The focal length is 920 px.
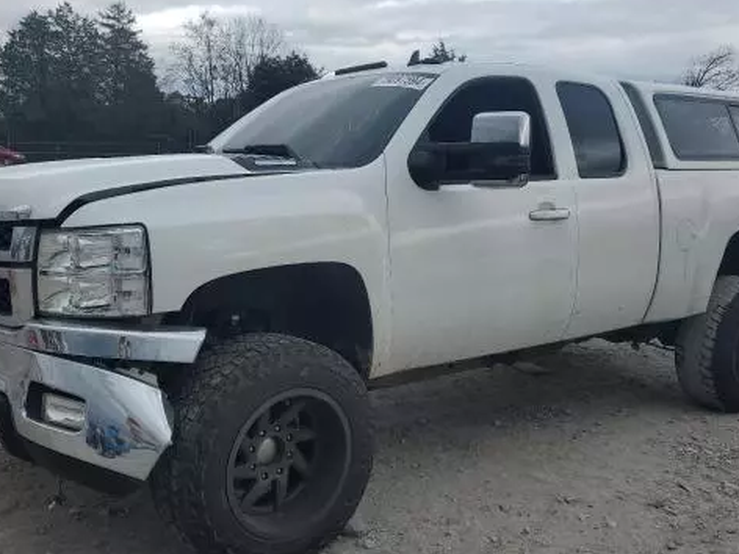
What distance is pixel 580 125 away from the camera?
4790 mm

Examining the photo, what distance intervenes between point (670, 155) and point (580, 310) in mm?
1155

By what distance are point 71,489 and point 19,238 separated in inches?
60.9

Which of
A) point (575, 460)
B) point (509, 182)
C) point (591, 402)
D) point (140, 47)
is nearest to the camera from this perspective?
point (509, 182)

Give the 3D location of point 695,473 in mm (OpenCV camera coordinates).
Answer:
(1635, 985, 4595)

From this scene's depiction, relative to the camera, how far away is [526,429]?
5.27 metres

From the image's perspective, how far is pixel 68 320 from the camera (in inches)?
122

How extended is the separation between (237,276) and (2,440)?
104cm

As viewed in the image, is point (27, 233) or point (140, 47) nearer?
point (27, 233)

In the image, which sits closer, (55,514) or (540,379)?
(55,514)

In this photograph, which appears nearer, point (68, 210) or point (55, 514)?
point (68, 210)

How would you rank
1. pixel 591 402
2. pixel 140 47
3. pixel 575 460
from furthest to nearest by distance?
pixel 140 47, pixel 591 402, pixel 575 460

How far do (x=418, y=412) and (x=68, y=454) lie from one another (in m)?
2.80

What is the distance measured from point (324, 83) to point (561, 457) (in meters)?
2.32

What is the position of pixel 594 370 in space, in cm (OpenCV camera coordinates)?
(162, 67, 662)

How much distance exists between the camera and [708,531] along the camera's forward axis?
390cm

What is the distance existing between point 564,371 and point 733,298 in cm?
144

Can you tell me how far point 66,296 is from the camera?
3.10 meters

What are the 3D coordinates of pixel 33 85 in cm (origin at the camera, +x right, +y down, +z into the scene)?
(-1726, -985, 4722)

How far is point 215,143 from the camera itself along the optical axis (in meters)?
4.91

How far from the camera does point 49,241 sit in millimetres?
3087

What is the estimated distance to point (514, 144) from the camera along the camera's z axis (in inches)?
144

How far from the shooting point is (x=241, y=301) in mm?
3689
